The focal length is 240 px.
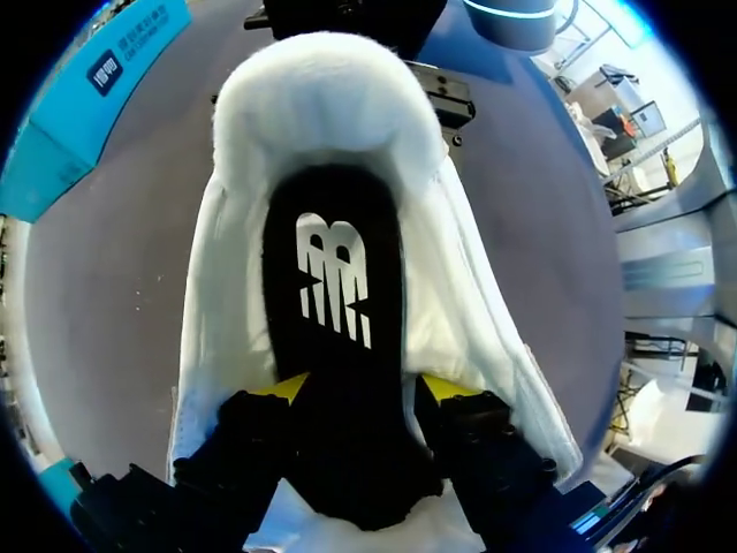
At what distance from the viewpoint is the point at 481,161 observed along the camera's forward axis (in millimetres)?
165

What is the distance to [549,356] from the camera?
16.1cm

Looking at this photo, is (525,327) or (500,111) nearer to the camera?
(525,327)

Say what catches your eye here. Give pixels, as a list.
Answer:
- black insole (335, 265)

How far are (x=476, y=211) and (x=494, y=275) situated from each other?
0.159 ft

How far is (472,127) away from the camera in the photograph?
0.17m

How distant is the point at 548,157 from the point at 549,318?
174 mm

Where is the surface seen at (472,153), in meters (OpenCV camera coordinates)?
(0.086, -0.104, 0.165)

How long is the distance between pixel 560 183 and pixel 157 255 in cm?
36.9

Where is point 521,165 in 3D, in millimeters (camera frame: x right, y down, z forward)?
(143, -108, 173)

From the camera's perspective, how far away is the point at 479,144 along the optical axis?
0.549 feet

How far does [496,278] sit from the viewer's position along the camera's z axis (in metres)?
0.16

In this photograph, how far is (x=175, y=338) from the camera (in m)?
0.12

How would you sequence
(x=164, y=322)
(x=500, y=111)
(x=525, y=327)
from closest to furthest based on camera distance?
(x=164, y=322) < (x=525, y=327) < (x=500, y=111)

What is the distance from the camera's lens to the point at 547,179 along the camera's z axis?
0.585ft

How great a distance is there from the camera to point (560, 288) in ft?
0.55

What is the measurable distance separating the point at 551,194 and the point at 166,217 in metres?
0.33

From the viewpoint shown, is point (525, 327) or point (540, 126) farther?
point (540, 126)
